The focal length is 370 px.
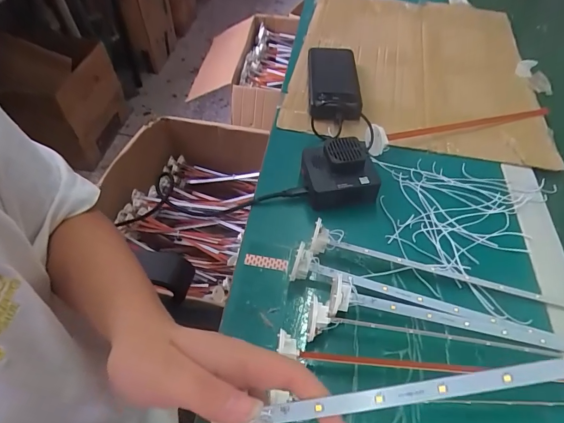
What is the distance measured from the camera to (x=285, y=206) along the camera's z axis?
419 millimetres

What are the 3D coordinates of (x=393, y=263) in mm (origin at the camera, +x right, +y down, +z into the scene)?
(111, 52, 363)

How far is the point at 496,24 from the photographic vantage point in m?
0.652

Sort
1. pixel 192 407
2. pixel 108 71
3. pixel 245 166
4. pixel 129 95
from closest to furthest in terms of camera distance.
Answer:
pixel 192 407
pixel 245 166
pixel 108 71
pixel 129 95

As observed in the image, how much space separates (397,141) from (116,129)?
4.743 ft

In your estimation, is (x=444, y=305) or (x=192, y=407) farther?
(x=444, y=305)

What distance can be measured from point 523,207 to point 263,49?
1.474 metres

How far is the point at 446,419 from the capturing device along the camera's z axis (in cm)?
28.4

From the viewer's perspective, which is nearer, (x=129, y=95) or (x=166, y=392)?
(x=166, y=392)

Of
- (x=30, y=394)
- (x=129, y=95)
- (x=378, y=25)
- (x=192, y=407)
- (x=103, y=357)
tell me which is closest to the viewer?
(x=192, y=407)

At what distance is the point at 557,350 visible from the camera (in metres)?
0.317

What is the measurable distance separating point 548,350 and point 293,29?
68.76 inches

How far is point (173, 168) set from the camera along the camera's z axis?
1.276 meters

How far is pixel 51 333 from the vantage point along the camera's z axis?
0.916 feet

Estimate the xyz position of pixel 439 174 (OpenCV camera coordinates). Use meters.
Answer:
(0.194, -0.045, 0.450)

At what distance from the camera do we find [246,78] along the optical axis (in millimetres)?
1448

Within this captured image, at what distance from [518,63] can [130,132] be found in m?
1.637

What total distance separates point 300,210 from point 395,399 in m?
0.243

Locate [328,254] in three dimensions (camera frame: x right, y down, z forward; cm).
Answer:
(4.9, 4.5, 38.1)

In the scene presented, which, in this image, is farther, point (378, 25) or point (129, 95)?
point (129, 95)

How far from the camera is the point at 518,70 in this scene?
24.06 inches

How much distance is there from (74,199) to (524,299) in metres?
0.444

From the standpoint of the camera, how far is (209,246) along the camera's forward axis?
1.051 m
